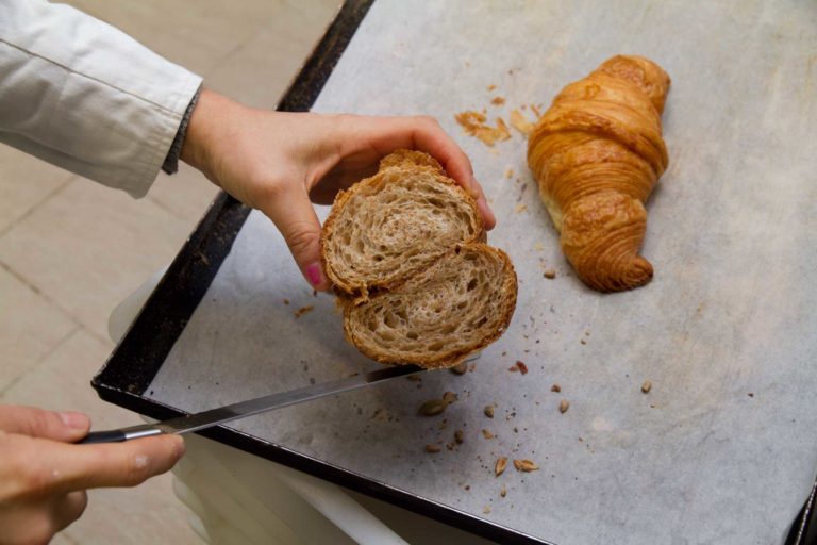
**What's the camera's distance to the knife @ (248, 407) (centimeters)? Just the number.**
65.9

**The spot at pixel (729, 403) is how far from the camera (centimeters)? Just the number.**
71.4

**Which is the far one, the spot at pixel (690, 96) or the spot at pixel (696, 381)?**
spot at pixel (690, 96)

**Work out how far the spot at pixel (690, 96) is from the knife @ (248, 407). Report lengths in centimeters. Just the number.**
40.8

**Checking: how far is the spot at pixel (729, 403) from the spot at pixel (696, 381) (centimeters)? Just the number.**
2.4

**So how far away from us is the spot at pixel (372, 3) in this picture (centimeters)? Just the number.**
89.8

